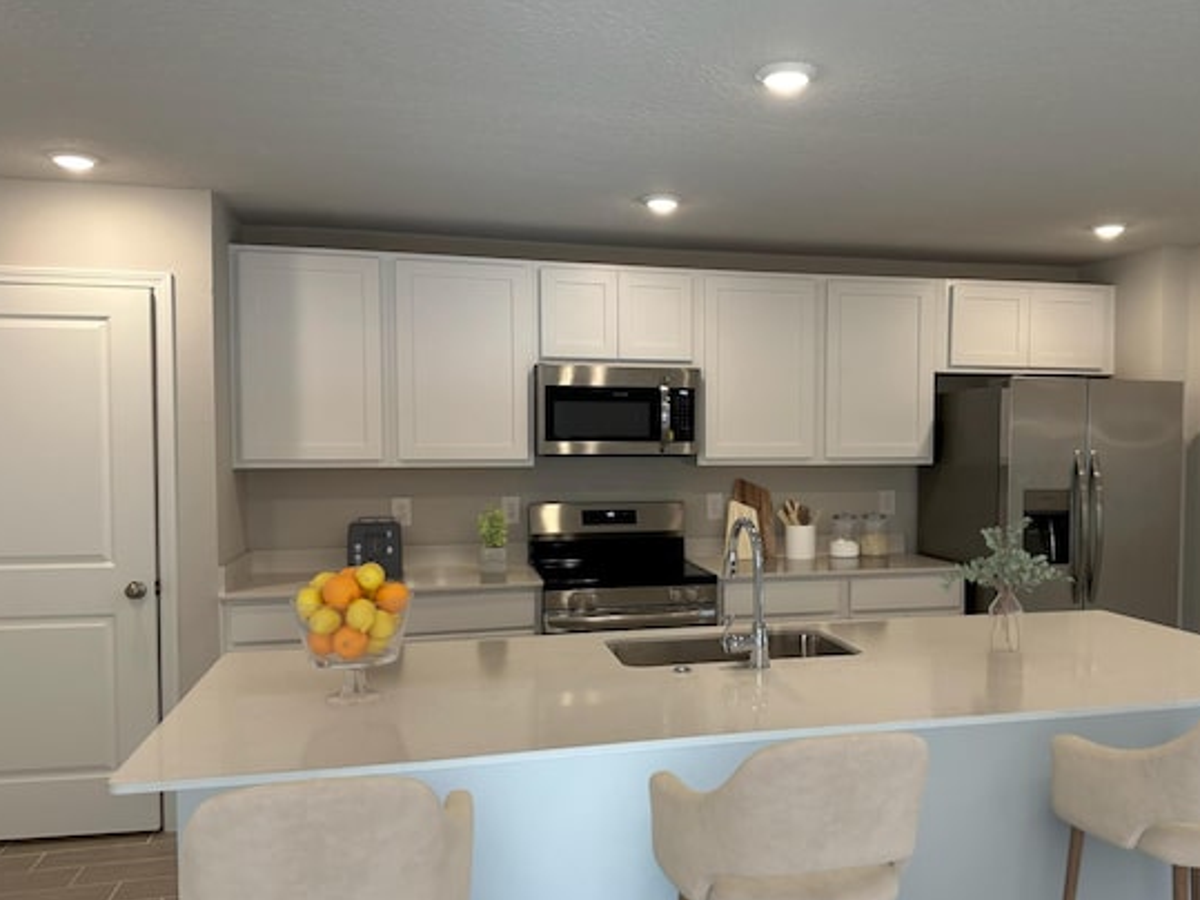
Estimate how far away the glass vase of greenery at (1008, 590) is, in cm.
277.8
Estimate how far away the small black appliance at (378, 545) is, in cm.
435.9
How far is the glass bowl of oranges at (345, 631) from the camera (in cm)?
217.4
